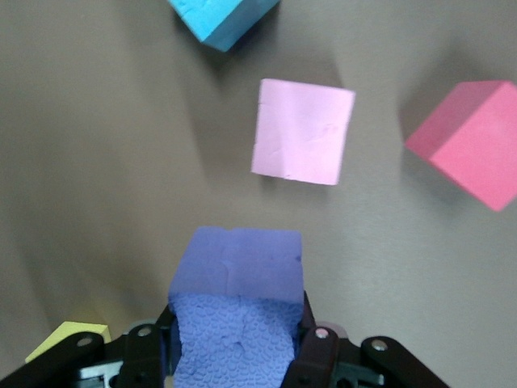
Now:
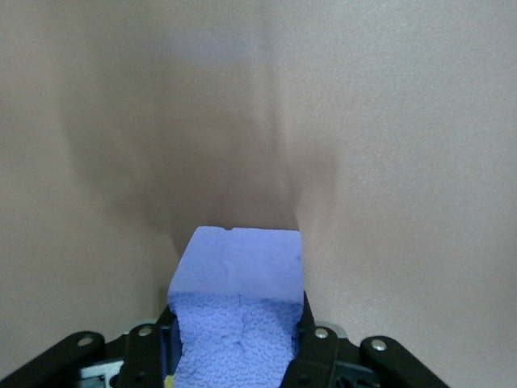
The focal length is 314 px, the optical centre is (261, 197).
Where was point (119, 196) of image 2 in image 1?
[16, 269]
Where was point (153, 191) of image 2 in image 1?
[30, 266]
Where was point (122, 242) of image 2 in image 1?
[23, 290]
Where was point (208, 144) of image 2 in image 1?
[46, 243]
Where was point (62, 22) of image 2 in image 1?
out of view
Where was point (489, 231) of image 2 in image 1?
hidden
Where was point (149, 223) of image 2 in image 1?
[32, 280]
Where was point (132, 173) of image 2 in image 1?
[18, 258]
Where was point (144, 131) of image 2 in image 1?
[18, 240]
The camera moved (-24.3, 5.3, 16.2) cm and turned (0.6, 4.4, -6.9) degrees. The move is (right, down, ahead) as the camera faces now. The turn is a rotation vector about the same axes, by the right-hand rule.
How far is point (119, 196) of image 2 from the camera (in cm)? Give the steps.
Match in image 1: (16, 269)
Lens distortion: small
Corrected for the turn = (16, 269) rotated by (-0.6, -4.4, 6.9) degrees = (-34, 244)
Disparity in x = -34 - 119 = -153 px
Pixels from centre = -34 - 261 = -295 px
Depth = (focal length * move right - pixels from centre * move ahead) / disparity = (314 * (-24.3) - (-295) * 16.2) / (-153) = (-7630.2 - (-4779)) / (-153) = -2851.2 / (-153) = 18.6 cm
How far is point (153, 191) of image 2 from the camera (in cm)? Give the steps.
Match in image 1: (30, 266)
Lens distortion: small
Corrected for the turn = (30, 266) rotated by (-0.6, -4.4, 6.9) degrees = (-17, 242)
Disparity in x = -17 - 153 = -170 px
Pixels from centre = -17 - 261 = -278 px
Depth = (focal length * move right - pixels from centre * move ahead) / disparity = (314 * (-24.3) - (-278) * 16.2) / (-170) = (-7630.2 - (-4503.6)) / (-170) = -3126.6 / (-170) = 18.4 cm
